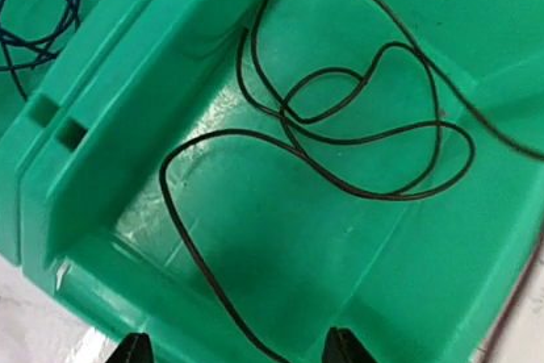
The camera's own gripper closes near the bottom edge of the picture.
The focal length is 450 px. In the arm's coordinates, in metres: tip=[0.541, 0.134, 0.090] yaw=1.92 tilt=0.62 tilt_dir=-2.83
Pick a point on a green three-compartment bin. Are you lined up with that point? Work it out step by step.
Green three-compartment bin: pixel (51, 174)
Where the gripper would land if lowered vertically: (233, 289)
Offset right in the image: about -0.043 m
Offset up in the image: about 0.041 m
Image right, in the arm's axes = (cos(yaw), sin(yaw)) = (cos(1.92), sin(1.92)) = (-0.342, 0.940)
Image up, in the arm's axes = (-sin(yaw), cos(yaw)) = (-0.940, -0.342)
Move = offset right * image right + offset up * image up = -0.043 * (-0.342, 0.940) + 0.041 * (-0.940, -0.342) = (-0.024, -0.054) m
Target = tip + move = (0.541, 0.134) + (-0.024, -0.054) = (0.517, 0.080) m
Distance to move = sqrt((-0.024)^2 + (-0.054)^2) = 0.059 m
Lined up (within 0.02 m)? 0.059 >= 0.02, so no
